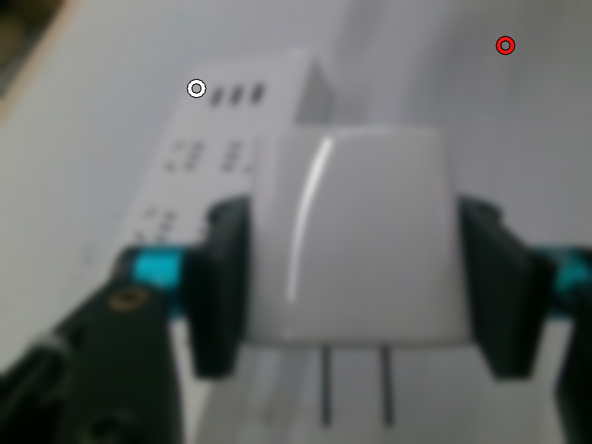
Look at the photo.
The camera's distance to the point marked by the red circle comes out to 20.5 centimetres.
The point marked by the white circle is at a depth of 24.6 centimetres.
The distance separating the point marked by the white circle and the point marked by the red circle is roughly 17.6 centimetres.
